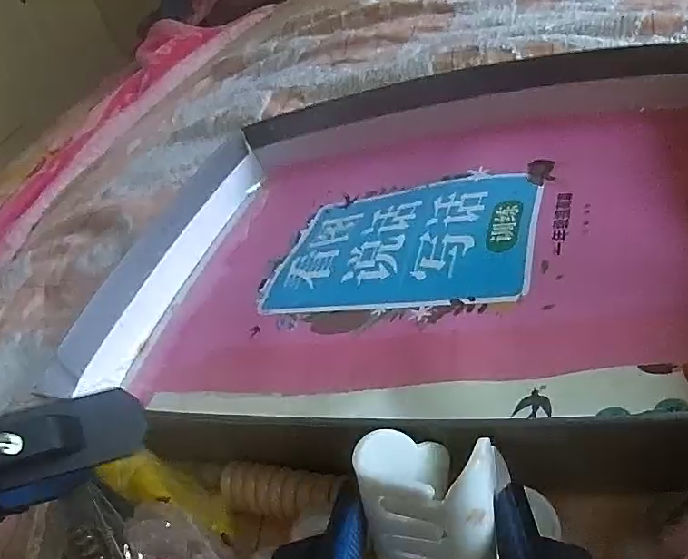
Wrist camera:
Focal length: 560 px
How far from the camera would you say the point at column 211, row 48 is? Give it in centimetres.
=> 103.9 centimetres
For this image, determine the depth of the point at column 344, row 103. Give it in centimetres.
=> 33.5 centimetres
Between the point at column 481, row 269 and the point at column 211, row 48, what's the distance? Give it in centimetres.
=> 100.6 centimetres
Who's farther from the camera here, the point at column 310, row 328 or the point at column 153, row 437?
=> the point at column 310, row 328
